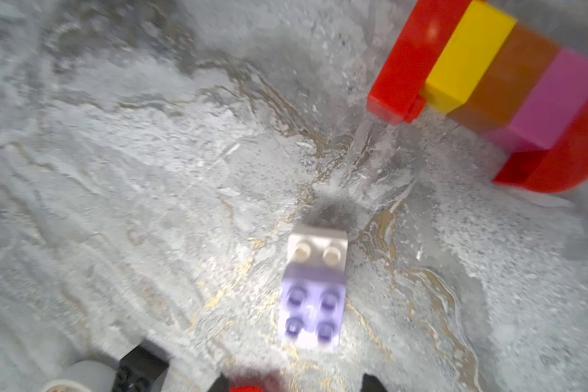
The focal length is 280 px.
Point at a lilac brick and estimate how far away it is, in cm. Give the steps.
Location: (571, 79)
Edges: (531, 91), (569, 125)
Size in the image = √((569 - 531)² + (125 - 91)²) = 51 px
True size ≈ 2.0 cm
Depth = focal length × true size / size in the image = 280 × 2.0 / 51 = 11.0 cm
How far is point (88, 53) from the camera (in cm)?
18.5
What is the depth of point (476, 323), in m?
0.167
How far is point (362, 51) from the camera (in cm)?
15.1
